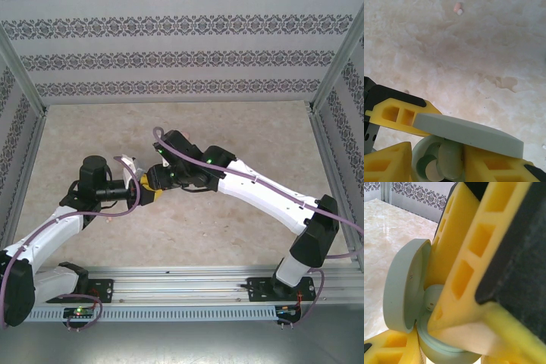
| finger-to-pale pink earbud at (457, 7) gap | 33 cm. |
